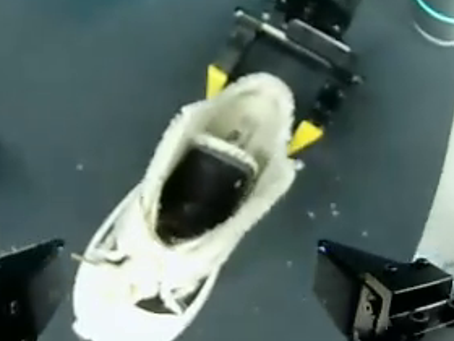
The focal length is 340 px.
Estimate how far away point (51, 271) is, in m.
0.091
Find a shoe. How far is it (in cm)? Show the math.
Position in the image: (221, 168)
Edge pixels: (141, 180), (234, 248)
Size in the image = √((234 − 141)² + (248 − 180)²) = 115 px
Real size ≈ 7.3 cm
Depth = focal length × real size / size in the image = 340 × 7.3 / 115 = 21.6 cm
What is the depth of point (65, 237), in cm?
27.5
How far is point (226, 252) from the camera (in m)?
0.213
